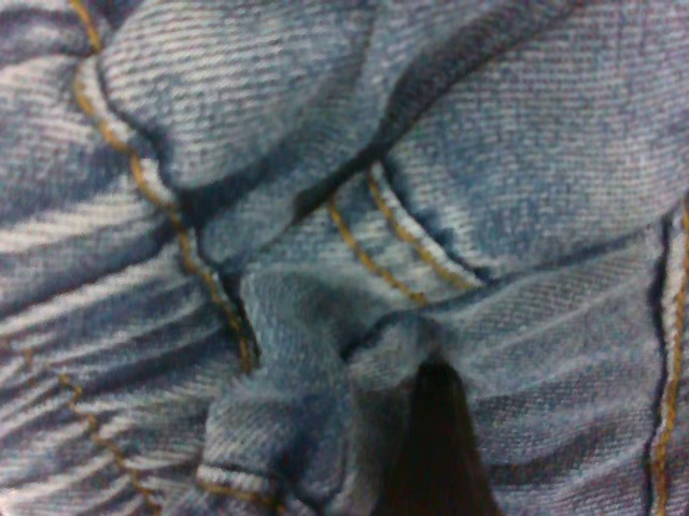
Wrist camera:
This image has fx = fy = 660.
### Under 0.07 metres from the camera, the spot at (x=454, y=441)?
No

### In the actual world, the spot at (x=542, y=389) is how far from the spot at (x=558, y=303)? A rough figure will do.
About 0.02 metres

### What's the camera depth reading for the spot at (x=642, y=407)? A rough figure will do.
About 0.12 metres

### Find the depth of the spot at (x=623, y=343). A rough figure will do.
About 0.12 metres

### Tell me the distance between the spot at (x=454, y=441) and the spot at (x=496, y=401). A rough figure will do.
About 0.03 metres

